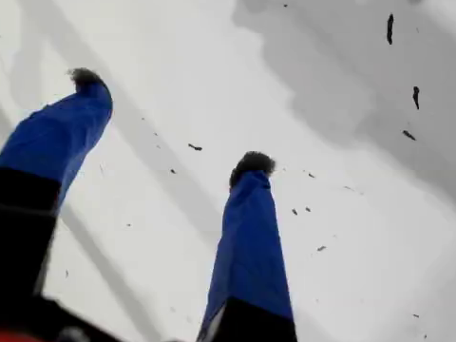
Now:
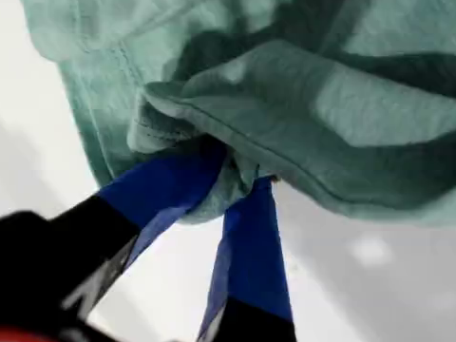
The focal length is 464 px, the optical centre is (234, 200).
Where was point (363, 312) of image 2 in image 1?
out of view
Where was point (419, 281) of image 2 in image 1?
out of view
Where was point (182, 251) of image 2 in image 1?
out of view
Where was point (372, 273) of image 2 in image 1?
out of view
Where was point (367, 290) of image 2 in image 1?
out of view
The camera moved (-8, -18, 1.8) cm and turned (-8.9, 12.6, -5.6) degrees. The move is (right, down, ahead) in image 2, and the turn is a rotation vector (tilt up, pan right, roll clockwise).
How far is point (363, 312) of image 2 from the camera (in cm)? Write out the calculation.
In image 1: out of view, so can't triangulate
Estimated depth ~ 16.6 cm
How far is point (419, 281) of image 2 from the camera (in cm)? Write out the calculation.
In image 1: out of view, so can't triangulate
Estimated depth ~ 14.7 cm
